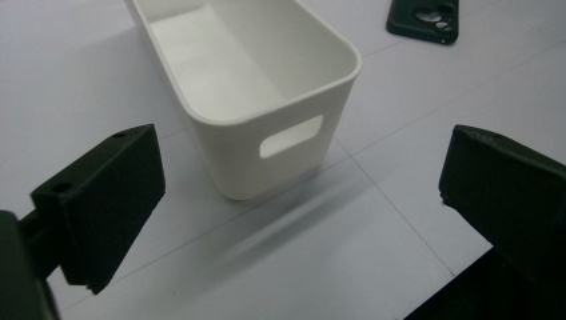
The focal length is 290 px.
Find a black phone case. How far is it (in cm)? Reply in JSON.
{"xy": [423, 19], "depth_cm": 32.9}
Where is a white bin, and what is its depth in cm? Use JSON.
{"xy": [260, 66], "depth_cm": 28.2}
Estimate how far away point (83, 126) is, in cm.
24.4
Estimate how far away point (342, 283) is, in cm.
18.1
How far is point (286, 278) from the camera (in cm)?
18.2
